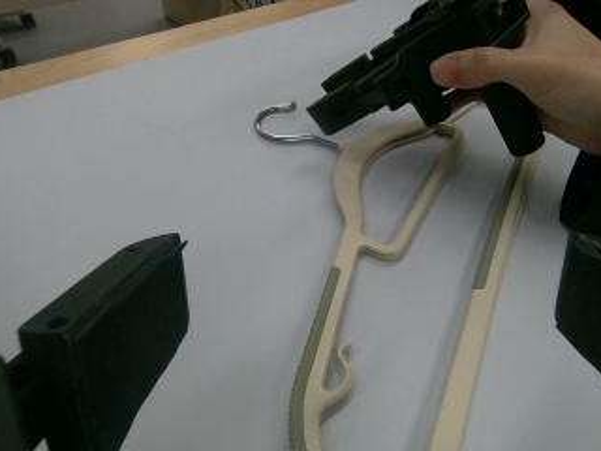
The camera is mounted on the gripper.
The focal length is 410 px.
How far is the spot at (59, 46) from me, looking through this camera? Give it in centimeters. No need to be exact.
168 centimeters

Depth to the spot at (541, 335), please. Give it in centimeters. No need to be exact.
20 centimeters

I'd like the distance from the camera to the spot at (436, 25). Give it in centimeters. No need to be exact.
22 centimeters

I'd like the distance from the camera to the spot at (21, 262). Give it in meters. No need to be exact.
0.23 meters

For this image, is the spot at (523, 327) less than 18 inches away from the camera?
yep

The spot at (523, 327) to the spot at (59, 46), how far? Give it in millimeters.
1973 millimeters

